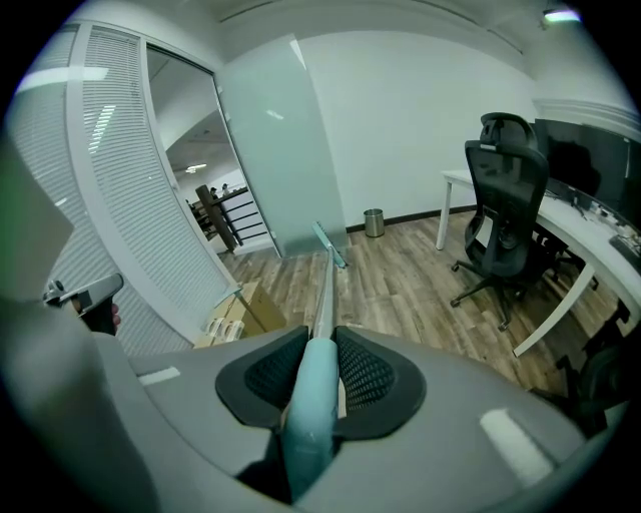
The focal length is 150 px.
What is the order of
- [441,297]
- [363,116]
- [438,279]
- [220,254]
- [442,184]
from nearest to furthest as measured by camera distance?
[441,297], [438,279], [363,116], [442,184], [220,254]

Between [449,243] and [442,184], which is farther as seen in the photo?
[442,184]

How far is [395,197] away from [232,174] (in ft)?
8.491

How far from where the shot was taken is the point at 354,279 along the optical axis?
4.364 feet

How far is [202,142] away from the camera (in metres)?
1.928

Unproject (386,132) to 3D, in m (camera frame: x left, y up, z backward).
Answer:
(-0.684, 1.332, -1.332)

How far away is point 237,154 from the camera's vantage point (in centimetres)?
128.3

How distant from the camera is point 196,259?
2.434ft

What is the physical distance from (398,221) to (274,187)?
1.612 m

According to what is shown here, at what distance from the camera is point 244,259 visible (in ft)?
7.243

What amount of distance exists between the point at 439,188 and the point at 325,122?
1.626m

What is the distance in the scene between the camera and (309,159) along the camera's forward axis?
50.57 inches

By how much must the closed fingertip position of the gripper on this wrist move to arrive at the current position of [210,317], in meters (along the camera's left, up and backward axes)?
(0.641, -0.312, -0.600)

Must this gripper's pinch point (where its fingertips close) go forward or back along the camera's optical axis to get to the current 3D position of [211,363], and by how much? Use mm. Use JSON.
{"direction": "back", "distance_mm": 58}

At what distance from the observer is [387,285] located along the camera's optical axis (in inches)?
46.15

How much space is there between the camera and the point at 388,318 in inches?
37.00

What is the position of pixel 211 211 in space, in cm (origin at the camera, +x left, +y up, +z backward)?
(181.4, 67.1, -206.4)

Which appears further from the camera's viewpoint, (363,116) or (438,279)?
(363,116)

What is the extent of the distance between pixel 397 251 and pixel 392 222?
0.630m

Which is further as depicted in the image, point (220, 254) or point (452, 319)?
point (220, 254)

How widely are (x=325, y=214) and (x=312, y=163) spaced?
0.529m

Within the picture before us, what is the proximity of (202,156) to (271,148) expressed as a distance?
215.2 centimetres

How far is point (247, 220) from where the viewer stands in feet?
7.257

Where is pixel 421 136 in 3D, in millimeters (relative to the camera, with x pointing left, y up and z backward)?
(-1119, 1347, -1299)

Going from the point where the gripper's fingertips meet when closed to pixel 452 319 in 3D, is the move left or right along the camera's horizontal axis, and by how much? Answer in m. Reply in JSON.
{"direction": "right", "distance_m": 0.852}

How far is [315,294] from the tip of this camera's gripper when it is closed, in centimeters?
122.7

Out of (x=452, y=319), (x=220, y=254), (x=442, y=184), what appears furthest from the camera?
(x=220, y=254)
